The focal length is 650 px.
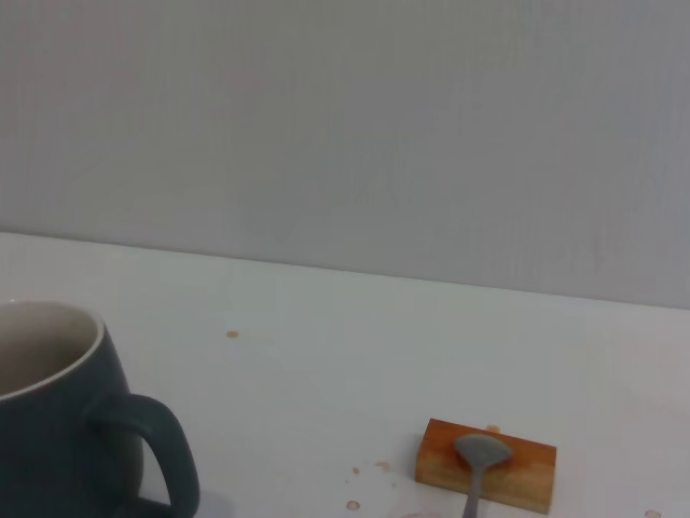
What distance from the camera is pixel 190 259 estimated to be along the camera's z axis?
21.20 inches

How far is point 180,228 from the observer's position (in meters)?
0.541

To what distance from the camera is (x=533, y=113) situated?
1.394 feet

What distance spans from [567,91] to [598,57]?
0.026 metres

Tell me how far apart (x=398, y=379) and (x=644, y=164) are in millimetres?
210

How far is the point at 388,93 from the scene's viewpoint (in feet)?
1.451

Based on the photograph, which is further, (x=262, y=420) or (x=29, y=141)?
(x=29, y=141)

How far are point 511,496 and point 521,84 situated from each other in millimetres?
255

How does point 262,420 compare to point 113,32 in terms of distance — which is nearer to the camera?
point 262,420

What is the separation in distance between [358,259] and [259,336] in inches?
4.53

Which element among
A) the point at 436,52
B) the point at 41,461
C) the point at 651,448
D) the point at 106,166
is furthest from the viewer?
the point at 106,166

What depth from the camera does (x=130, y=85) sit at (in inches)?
19.32

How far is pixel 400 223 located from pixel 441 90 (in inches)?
4.04

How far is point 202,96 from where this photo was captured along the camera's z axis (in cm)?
48.0

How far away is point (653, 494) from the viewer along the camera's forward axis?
30.2cm

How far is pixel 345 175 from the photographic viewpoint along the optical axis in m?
0.478

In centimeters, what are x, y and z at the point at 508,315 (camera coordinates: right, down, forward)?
(10.8, 3.8, 45.3)

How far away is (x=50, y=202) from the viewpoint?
0.563 meters

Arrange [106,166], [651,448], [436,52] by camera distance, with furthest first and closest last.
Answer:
[106,166] → [436,52] → [651,448]

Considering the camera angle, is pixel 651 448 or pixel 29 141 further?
pixel 29 141

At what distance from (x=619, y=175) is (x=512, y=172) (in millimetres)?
67

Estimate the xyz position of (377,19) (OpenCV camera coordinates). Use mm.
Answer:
(16, -155, 423)

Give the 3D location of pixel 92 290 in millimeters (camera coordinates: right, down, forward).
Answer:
(-193, 22, 488)
